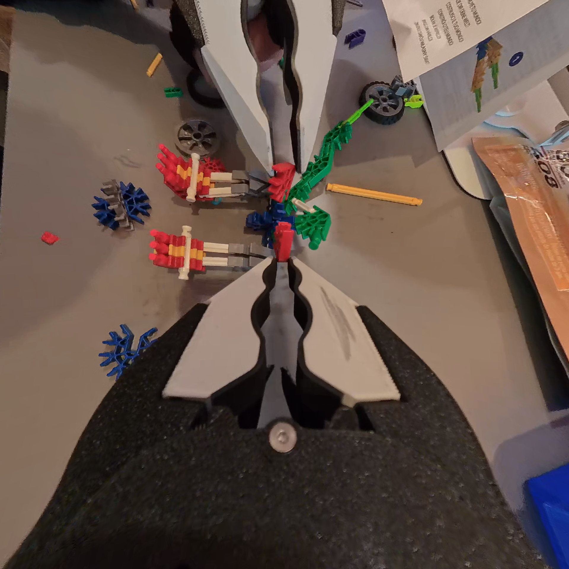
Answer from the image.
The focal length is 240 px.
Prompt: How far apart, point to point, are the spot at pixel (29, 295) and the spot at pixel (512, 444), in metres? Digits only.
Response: 0.360

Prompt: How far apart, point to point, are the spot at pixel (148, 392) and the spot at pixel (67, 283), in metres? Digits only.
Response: 0.157

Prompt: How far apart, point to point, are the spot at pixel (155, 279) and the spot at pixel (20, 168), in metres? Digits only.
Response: 0.135

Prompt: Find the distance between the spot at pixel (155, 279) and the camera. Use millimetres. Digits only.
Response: 174

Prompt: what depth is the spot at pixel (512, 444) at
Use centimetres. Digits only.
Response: 17.8

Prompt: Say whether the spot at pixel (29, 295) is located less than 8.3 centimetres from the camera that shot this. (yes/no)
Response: No

